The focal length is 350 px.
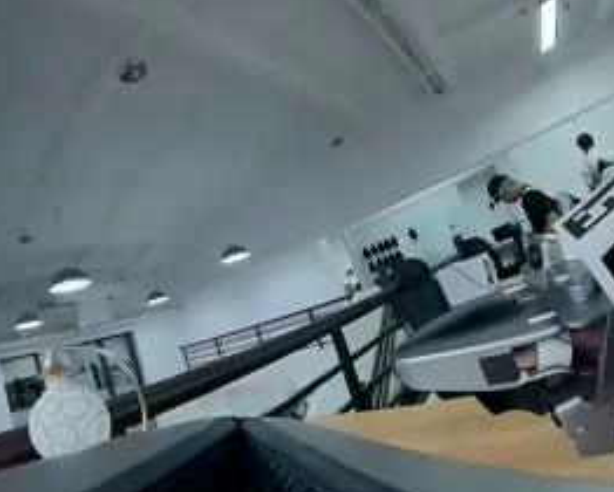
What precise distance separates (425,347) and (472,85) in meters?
5.771

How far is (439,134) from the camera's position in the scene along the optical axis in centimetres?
503.5

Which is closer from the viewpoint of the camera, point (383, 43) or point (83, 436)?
point (83, 436)

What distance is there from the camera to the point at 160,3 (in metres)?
2.129

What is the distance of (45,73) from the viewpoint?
2.125m

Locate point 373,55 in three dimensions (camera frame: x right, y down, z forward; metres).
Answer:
(0.818, -2.179, 3.811)

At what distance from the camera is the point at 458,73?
490.1cm

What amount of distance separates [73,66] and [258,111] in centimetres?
205.3

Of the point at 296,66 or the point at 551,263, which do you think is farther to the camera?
the point at 296,66

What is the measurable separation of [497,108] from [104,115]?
5.138 meters

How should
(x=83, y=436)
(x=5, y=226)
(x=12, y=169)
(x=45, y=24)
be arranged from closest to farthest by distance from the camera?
(x=83, y=436)
(x=45, y=24)
(x=12, y=169)
(x=5, y=226)

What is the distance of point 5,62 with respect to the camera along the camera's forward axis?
1.820m

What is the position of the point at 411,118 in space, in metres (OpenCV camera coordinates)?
(1.582, -1.882, 5.112)

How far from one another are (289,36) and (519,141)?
144.12 inches

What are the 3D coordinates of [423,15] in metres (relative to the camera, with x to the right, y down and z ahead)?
(1.306, -2.432, 3.381)

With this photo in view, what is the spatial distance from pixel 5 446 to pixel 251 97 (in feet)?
12.057

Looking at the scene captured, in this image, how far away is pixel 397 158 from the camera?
517.6cm

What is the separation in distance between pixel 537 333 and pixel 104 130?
3706mm

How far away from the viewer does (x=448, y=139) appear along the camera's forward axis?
5.008m

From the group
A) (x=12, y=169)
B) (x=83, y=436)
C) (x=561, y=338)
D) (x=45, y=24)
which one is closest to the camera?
(x=561, y=338)

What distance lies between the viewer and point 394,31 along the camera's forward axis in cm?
344.5

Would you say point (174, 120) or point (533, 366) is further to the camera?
point (174, 120)

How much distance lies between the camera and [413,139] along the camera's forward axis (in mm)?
5113
